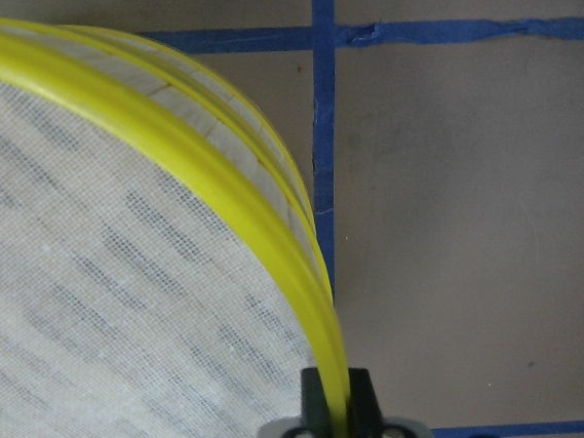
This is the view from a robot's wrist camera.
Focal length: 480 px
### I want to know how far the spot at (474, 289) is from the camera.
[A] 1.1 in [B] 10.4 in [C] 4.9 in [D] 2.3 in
B

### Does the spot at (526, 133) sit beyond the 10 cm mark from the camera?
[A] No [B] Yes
B

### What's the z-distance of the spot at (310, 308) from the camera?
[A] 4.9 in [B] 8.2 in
A

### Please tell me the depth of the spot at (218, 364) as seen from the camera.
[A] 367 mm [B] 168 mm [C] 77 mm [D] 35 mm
B

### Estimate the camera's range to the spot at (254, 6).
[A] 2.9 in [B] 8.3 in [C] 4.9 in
B

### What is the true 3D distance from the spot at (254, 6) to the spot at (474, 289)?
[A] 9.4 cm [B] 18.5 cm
B

